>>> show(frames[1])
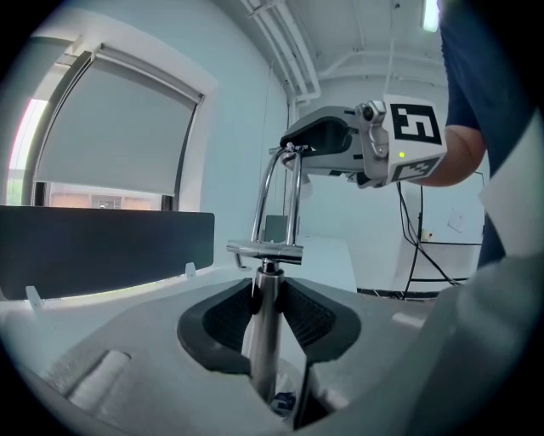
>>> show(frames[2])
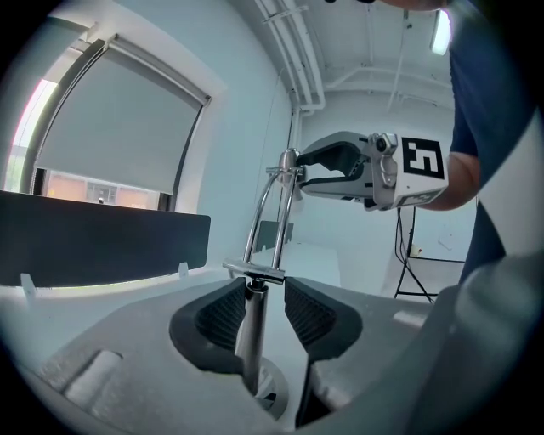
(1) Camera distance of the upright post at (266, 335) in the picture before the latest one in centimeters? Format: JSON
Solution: {"value_cm": 9.5}
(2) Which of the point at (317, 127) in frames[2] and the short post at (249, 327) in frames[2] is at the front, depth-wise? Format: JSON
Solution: {"value": "short post at (249, 327) in frames[2]"}
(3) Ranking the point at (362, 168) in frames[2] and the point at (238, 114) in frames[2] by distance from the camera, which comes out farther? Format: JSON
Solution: {"value": "point at (238, 114) in frames[2]"}
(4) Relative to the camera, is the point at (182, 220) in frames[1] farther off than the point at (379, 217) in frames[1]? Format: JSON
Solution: {"value": false}
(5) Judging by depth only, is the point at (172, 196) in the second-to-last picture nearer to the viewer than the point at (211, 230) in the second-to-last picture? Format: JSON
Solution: {"value": false}
